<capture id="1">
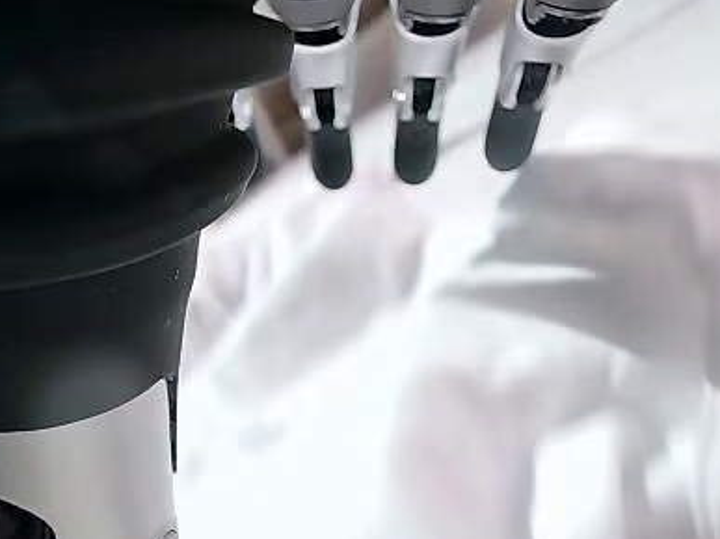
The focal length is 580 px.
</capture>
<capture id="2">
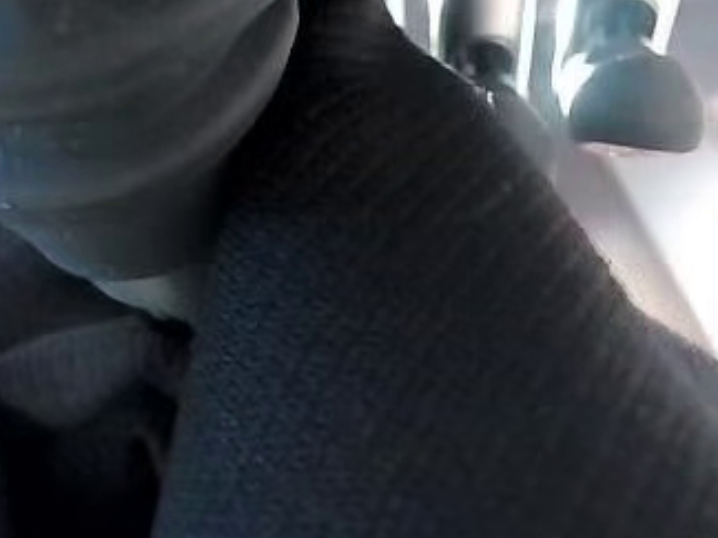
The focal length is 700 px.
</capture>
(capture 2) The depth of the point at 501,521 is 49 mm.
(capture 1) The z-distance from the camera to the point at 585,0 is 134 mm.
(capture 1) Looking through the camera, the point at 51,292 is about 59 mm away.
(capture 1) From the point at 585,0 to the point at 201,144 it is 105 mm.
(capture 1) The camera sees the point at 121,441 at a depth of 69 mm.
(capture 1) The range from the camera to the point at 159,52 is 51 mm.
